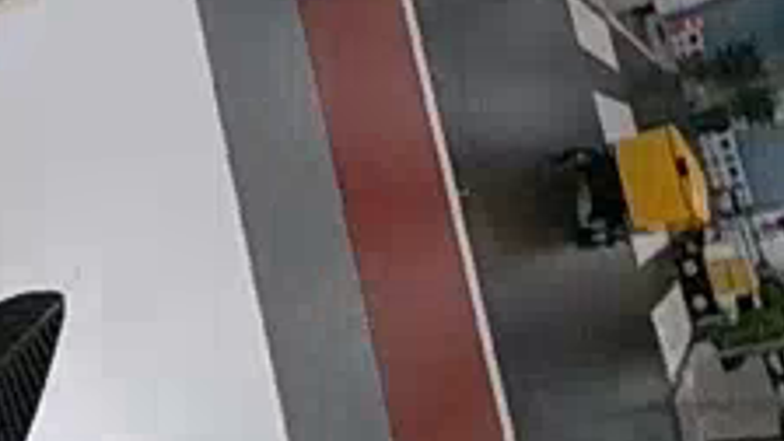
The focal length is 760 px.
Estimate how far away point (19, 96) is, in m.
0.363
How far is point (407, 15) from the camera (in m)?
3.100
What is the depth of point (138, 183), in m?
0.416
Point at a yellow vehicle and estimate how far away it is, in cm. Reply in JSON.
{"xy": [642, 176], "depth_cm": 434.2}
